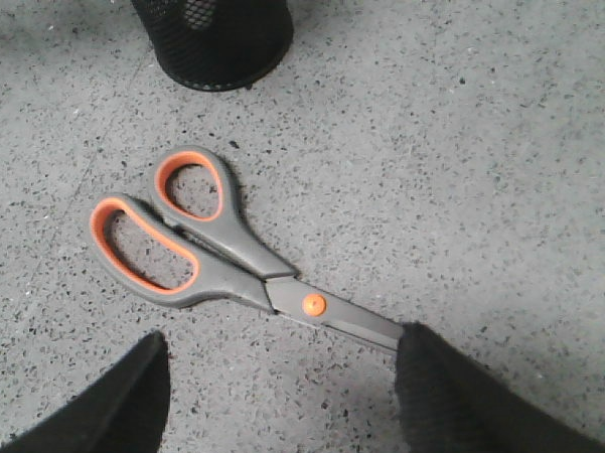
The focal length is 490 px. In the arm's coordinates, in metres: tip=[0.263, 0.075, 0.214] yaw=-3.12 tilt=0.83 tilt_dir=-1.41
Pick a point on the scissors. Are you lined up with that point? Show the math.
Scissors: at (244, 271)
Going straight down, the gripper lands at: (328, 413)
Error right in the image ≈ -0.033 m
Error up in the image ≈ 0.062 m
Image right, in the arm's axes = (cos(yaw), sin(yaw)) = (cos(-3.12), sin(-3.12)) = (-1.000, -0.022)
Image up, in the arm's axes = (-sin(yaw), cos(yaw)) = (0.022, -1.000)
Move = error right * image right + error up * image up = -0.033 * (-1.000, -0.022) + 0.062 * (0.022, -1.000) = (0.034, -0.061) m
New position = tip + move = (0.263, 0.075) + (0.034, -0.061) = (0.297, 0.014) m
Distance to move = sqrt(0.034^2 + (-0.061)^2) = 0.070 m
Lined up (within 0.02 m)? 0.070 >= 0.02, so no
